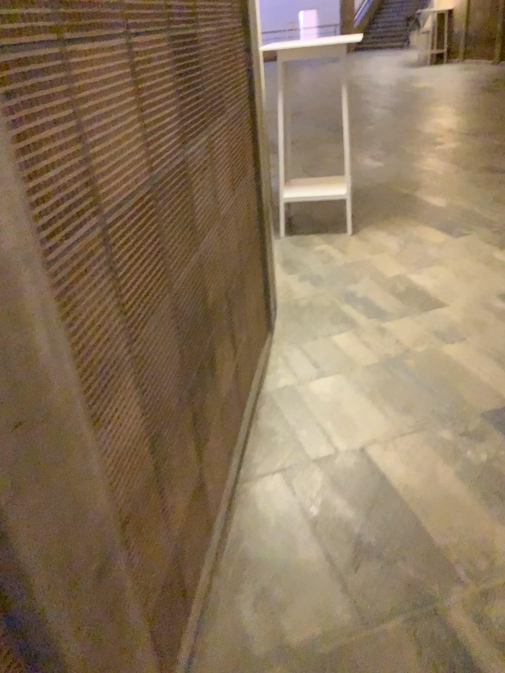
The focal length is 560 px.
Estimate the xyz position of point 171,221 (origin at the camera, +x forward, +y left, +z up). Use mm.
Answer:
(1269, 183, 247)

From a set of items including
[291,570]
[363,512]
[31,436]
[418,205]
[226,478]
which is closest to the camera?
[31,436]

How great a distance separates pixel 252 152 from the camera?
2.36m

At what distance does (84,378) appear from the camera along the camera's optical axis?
0.84 meters

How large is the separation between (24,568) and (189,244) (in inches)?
36.1

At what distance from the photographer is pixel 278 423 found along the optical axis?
2.11 metres

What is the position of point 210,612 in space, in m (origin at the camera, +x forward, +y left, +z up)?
(1.44, 0.11, -0.73)

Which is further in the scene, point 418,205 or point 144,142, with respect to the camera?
point 418,205

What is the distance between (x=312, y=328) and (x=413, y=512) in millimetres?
1205

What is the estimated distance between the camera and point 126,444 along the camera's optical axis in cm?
100

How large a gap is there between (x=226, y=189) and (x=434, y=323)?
134 centimetres

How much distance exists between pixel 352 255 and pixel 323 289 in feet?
1.75

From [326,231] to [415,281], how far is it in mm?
1035

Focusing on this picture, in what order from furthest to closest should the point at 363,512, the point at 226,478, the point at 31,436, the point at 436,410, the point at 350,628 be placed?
the point at 436,410
the point at 226,478
the point at 363,512
the point at 350,628
the point at 31,436

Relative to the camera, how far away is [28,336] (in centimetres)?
66

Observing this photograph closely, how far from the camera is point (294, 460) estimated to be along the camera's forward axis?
6.34 ft

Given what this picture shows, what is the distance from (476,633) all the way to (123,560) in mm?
914

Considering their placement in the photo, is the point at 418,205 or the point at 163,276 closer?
the point at 163,276

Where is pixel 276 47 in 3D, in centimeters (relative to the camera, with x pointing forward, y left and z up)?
(330, -15, 167)

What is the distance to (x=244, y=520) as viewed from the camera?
171 cm

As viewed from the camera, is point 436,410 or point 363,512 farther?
point 436,410

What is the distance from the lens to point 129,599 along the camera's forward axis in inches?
37.7

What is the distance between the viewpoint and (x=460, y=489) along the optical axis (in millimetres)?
1739
